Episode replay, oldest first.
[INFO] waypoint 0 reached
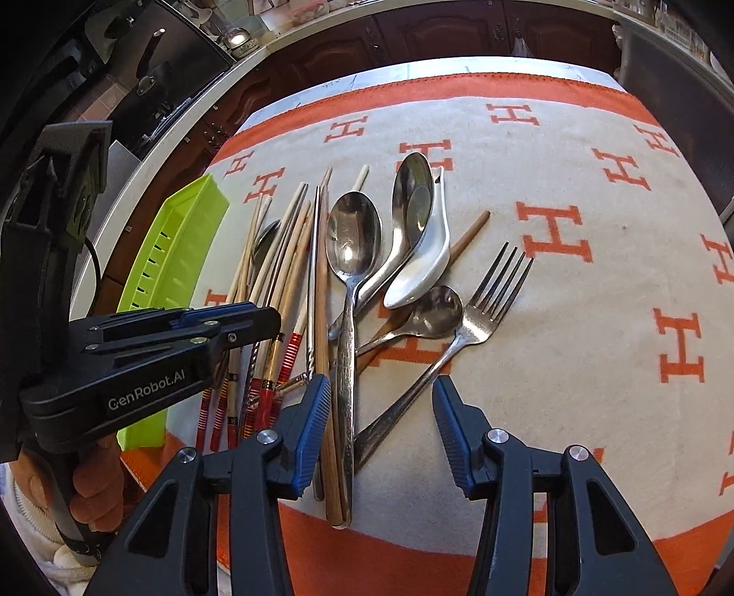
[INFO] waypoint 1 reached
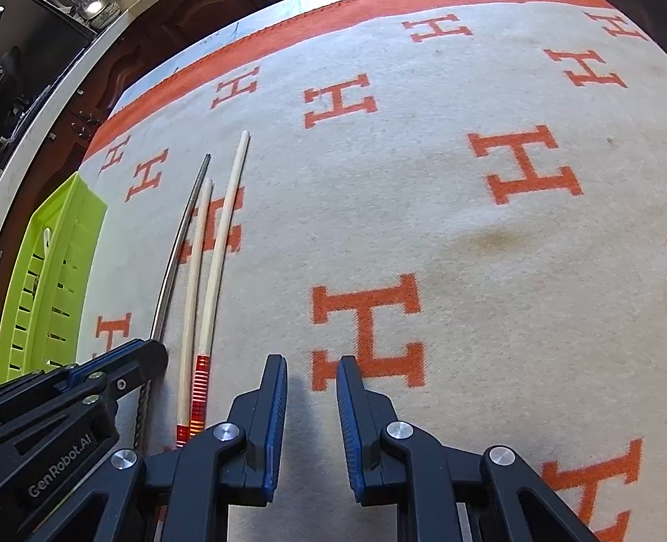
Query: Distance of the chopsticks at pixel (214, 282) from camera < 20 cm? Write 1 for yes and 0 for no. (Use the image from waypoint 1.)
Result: 1
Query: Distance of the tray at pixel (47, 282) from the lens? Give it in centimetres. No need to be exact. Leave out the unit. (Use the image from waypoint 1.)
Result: 19
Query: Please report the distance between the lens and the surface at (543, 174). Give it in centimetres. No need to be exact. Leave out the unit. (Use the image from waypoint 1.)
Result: 13
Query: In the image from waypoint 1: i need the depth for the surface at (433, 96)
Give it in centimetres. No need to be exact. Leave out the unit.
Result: 17
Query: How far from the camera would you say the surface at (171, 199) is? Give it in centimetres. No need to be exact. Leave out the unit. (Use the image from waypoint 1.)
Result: 22
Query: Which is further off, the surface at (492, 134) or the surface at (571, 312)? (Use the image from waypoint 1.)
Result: surface at (492, 134)
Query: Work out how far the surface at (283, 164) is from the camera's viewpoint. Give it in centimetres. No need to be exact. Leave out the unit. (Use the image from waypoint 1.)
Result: 19
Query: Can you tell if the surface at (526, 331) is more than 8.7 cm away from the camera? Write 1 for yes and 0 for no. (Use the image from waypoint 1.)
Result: 1
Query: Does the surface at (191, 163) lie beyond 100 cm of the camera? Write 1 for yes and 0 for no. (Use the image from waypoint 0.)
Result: 0
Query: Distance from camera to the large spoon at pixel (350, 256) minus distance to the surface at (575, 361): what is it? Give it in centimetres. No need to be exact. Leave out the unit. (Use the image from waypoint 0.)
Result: 5
